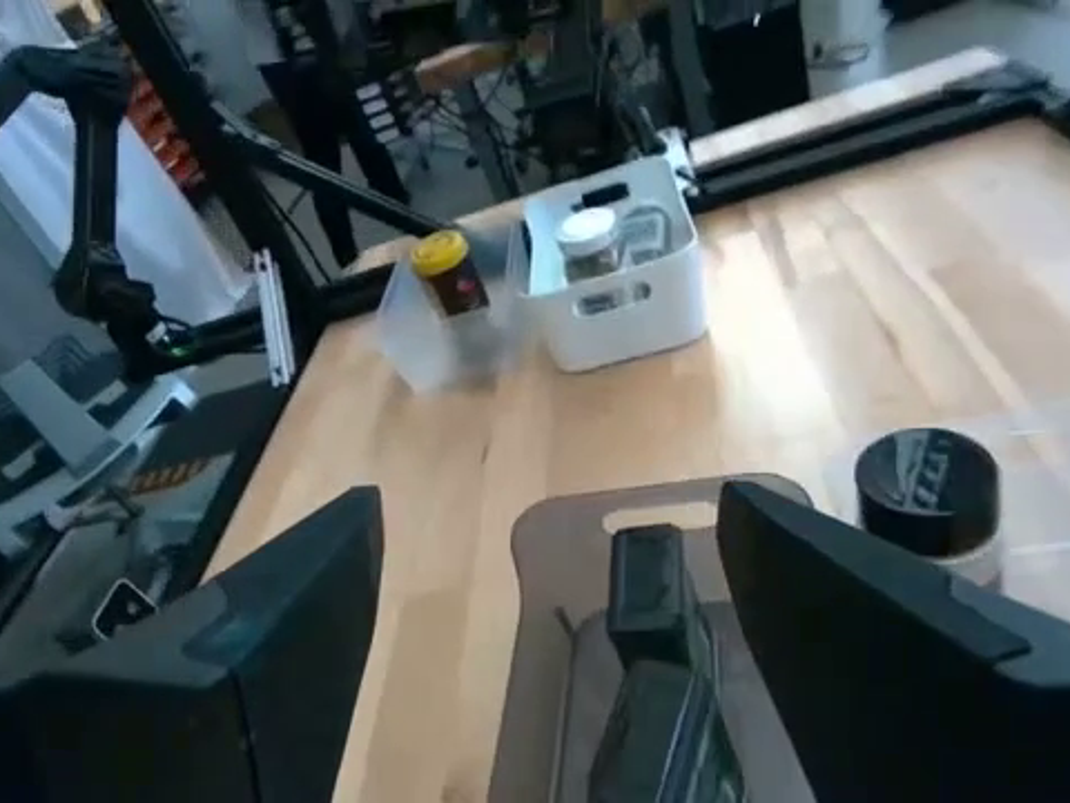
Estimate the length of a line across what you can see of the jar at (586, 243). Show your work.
Physical size ~ 4.6 cm
Edges: (559, 251), (617, 236)
Apparent size = sqrt((617 - 559)**2 + (251 - 236)**2) = 60 px
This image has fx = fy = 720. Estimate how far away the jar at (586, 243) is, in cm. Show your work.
Depth = focal length * physical size / apparent size = 720 * 4.6 / 60 = 55.2 cm
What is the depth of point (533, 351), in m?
0.620
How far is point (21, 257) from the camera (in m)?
1.553
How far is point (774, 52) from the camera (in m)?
2.474
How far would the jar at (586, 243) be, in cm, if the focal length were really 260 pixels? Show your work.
Depth = focal length * physical size / apparent size = 260 * 4.6 / 60 = 19.9 cm
